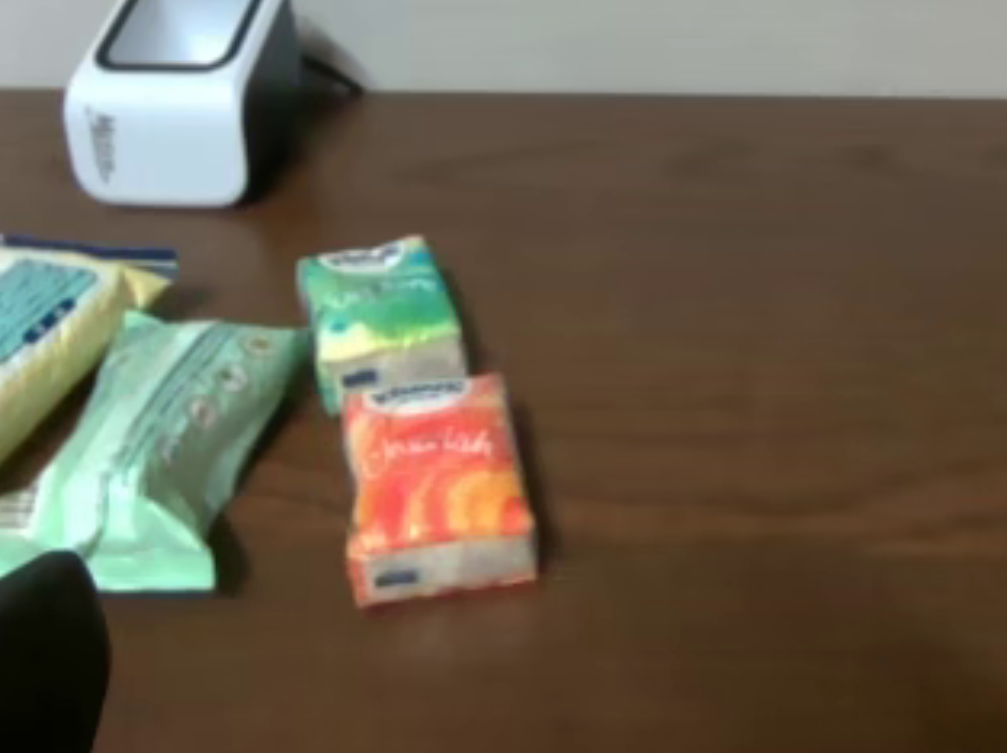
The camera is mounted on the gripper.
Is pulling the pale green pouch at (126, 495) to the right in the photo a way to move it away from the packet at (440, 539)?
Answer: no
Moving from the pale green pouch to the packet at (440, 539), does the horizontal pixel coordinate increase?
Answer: yes
